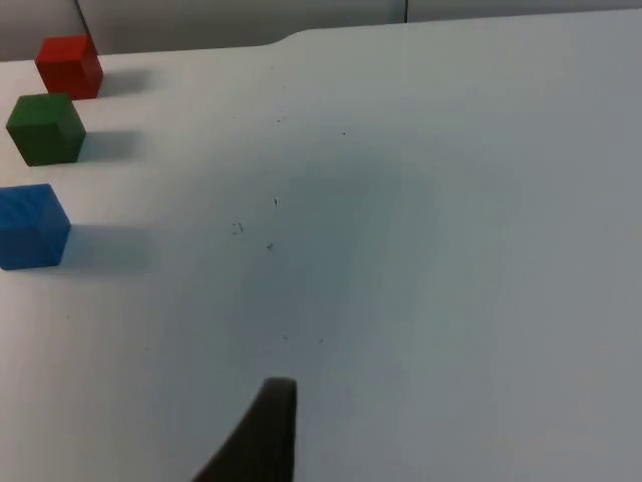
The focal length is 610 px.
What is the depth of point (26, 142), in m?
0.591
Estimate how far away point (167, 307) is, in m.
0.486
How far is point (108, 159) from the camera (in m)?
0.614
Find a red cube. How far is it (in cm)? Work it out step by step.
Pixel: (69, 65)
Opposite edges: (39, 70), (101, 66)
Apparent size = sqrt((101 - 39)**2 + (70 - 66)**2) = 62 px
Physical size ~ 6.6 cm
Distance = focal length * physical size / apparent size = 610 * 6.6 / 62 = 64.9 cm
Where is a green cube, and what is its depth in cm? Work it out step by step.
Pixel: (45, 129)
Opposite edges: (42, 95), (49, 163)
Apparent size = sqrt((49 - 42)**2 + (163 - 95)**2) = 68 px
Physical size ~ 6.7 cm
Distance = focal length * physical size / apparent size = 610 * 6.7 / 68 = 60.1 cm
